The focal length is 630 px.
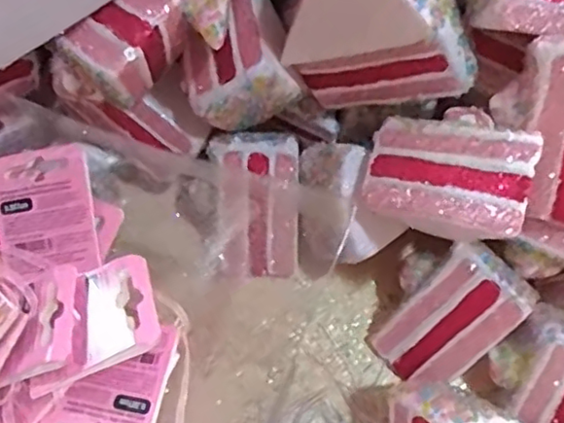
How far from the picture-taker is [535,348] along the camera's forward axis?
335mm

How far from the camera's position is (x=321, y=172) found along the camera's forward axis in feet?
1.174

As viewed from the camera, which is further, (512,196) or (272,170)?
(272,170)

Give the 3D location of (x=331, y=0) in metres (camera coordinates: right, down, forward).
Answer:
(0.022, -0.094, 0.275)

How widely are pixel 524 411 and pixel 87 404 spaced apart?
22.9 cm

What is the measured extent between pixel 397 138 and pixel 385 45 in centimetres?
5.3

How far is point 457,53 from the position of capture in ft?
0.985

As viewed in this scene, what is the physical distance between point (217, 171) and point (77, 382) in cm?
15.4

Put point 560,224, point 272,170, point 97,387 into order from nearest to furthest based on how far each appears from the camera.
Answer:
point 97,387
point 560,224
point 272,170

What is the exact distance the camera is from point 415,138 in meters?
0.316

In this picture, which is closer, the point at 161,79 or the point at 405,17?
the point at 405,17

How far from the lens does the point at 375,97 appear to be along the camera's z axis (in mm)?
342

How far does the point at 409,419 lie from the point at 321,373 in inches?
2.80

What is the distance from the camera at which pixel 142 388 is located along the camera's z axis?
25.7cm

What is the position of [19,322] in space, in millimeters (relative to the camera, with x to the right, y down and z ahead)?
(-107, 45, 255)

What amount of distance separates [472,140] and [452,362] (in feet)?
0.429

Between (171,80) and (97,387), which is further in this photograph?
(171,80)

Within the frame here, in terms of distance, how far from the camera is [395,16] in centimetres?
27.2

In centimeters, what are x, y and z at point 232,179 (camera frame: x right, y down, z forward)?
(-2.9, -1.9, 37.2)

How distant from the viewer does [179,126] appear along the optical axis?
361 millimetres

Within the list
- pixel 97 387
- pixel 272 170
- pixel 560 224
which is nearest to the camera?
pixel 97 387

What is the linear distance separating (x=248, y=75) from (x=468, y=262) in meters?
0.153

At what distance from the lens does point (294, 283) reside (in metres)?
0.391
